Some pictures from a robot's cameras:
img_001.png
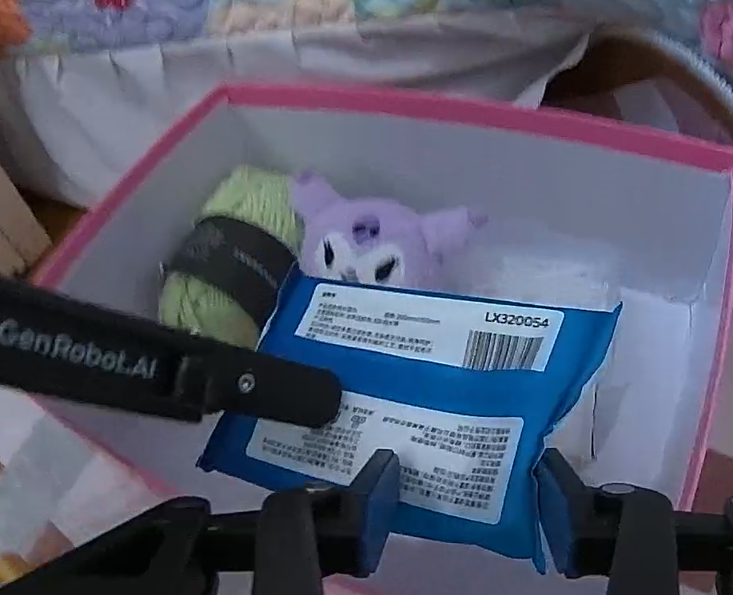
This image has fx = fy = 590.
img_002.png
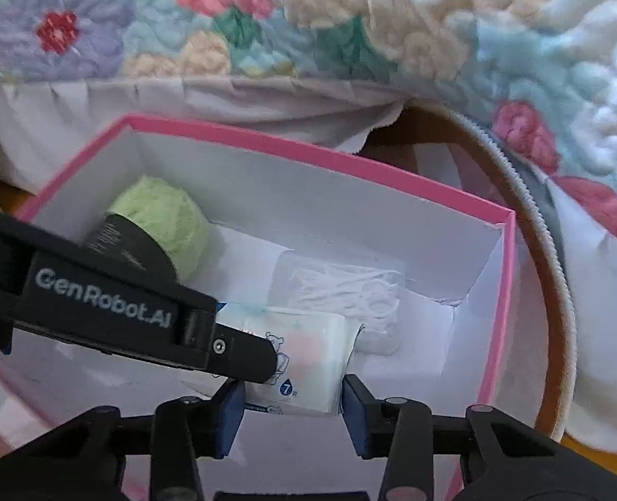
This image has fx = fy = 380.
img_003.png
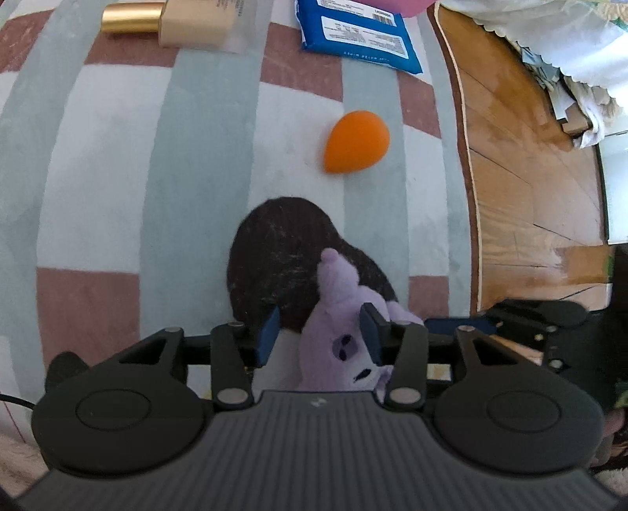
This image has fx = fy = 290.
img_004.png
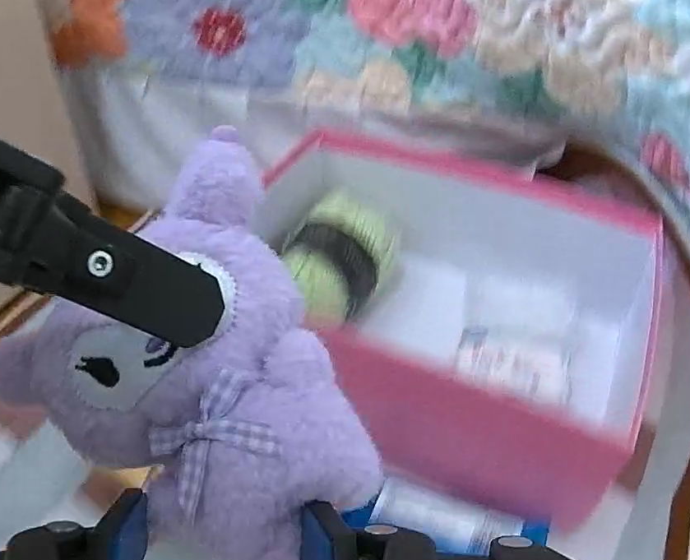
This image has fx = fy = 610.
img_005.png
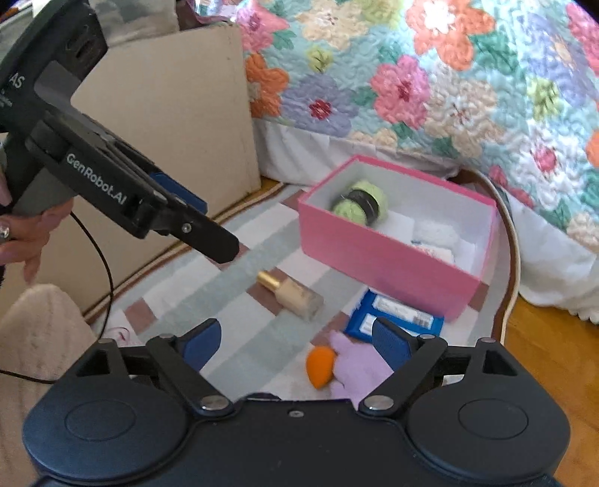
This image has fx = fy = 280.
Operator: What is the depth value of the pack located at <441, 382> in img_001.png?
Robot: 5.3 in
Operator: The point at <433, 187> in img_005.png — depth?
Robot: 17.0 in
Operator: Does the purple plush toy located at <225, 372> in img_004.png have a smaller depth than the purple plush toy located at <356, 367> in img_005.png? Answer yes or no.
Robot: yes
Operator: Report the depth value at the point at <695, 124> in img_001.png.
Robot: 9.1 in
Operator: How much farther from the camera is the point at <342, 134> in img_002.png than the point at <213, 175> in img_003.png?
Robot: 5.5 in
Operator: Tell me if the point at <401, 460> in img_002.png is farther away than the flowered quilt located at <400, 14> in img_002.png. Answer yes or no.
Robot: no
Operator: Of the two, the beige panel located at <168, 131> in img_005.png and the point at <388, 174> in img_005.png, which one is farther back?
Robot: the point at <388, 174> in img_005.png
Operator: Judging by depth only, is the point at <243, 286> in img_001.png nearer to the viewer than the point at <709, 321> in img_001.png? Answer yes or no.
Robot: no
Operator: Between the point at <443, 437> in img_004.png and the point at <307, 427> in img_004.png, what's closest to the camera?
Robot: the point at <307, 427> in img_004.png
